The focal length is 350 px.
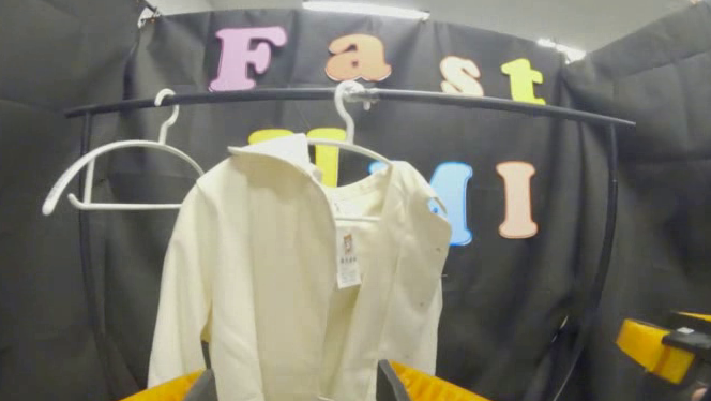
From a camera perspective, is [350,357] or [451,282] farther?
[451,282]

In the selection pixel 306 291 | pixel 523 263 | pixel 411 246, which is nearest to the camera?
pixel 306 291

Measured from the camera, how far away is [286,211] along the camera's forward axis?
14.12 inches

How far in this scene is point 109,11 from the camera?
0.878 meters

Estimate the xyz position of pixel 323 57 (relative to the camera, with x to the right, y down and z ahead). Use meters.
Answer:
(-0.099, -0.611, 1.185)

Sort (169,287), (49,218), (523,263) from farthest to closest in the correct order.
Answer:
1. (523,263)
2. (49,218)
3. (169,287)

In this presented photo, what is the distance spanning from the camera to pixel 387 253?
0.479 m

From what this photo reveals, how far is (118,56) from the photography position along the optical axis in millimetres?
980

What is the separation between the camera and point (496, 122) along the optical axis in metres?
1.181

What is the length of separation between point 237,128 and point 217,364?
969 mm

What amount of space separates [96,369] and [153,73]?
1.271 metres

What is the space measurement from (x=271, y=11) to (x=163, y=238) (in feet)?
3.675

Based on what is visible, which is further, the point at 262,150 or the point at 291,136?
the point at 291,136

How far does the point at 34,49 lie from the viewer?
56.4 cm

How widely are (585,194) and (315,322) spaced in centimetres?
131.9

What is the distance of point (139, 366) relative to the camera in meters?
0.940

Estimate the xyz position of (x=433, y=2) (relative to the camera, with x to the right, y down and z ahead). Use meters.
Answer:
(0.783, -1.967, 2.530)

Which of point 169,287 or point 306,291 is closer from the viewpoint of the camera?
point 169,287

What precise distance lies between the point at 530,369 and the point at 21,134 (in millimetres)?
2119

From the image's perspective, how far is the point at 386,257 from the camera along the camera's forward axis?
18.89 inches

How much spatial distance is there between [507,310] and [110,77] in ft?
5.924

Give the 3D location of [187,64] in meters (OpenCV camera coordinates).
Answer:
(-0.627, -0.608, 1.117)

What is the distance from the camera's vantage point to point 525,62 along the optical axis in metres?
1.247
